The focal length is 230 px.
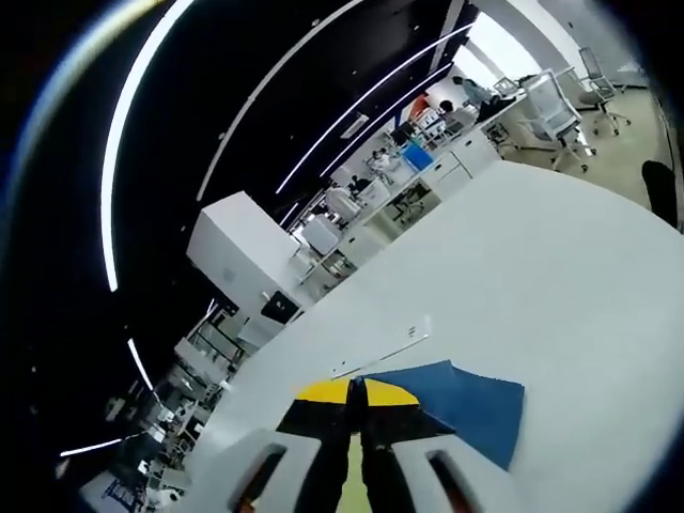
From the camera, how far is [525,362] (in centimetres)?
19.7

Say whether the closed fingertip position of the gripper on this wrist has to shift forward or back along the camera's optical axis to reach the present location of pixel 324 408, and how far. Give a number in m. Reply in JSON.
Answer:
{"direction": "back", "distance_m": 0.055}

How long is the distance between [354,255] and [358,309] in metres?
1.726

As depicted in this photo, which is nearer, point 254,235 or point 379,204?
point 379,204

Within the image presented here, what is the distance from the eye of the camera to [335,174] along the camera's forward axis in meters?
5.871

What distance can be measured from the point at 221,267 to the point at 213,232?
20.96 inches

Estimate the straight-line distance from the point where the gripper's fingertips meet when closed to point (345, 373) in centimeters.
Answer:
41.3

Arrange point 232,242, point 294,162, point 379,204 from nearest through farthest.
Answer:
point 379,204 → point 232,242 → point 294,162

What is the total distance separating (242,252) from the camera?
2.622 m

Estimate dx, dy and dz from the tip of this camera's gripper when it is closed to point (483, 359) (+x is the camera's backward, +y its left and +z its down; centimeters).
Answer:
(-12.7, -16.4, 6.1)

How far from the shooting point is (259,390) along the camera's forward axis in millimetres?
867

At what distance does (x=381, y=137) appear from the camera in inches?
204.66

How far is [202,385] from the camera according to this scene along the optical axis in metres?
4.302

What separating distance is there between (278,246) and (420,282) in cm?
288.7

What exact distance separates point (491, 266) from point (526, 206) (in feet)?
0.613

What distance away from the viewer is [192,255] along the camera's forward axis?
9.284 feet

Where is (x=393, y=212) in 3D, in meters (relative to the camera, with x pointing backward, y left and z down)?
(-4.258, -0.776, -1.208)

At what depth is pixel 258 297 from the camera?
9.600 ft

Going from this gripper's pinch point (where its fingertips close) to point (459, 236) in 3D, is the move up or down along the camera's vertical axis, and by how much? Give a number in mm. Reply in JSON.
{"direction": "up", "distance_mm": 155}

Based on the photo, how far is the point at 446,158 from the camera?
1.776 meters

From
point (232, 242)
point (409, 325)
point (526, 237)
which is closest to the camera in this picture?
point (526, 237)

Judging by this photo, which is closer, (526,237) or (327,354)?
(526,237)

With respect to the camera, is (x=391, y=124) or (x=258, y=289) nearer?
(x=258, y=289)

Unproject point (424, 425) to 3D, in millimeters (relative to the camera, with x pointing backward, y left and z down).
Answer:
(-63, -25, 53)

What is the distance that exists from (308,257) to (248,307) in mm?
1294

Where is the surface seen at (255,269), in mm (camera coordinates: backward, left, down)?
(-2710, 1256, -53)

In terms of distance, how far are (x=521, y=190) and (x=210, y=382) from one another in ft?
21.178
